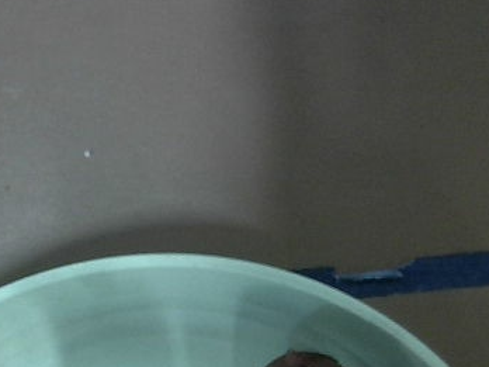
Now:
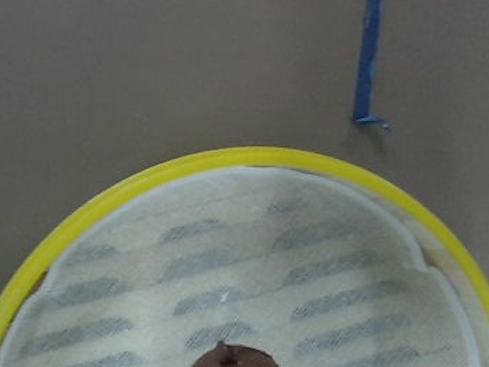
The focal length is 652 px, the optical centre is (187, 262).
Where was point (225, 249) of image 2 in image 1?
out of view
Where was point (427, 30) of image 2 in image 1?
out of view
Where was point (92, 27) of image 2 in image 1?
out of view
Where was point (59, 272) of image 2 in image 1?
out of view
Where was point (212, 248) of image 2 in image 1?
out of view
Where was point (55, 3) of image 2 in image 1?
out of view
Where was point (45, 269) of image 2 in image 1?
out of view
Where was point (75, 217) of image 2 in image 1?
out of view
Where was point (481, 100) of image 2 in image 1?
out of view
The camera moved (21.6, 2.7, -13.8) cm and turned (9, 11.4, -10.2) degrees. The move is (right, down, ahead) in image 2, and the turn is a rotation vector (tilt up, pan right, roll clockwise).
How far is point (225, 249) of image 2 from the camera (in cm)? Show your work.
Match in image 1: out of view, so can't triangulate
Depth by eye ≈ 34.1 cm
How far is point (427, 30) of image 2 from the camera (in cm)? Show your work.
Match in image 1: out of view, so can't triangulate
Depth by eye ≈ 38.8 cm
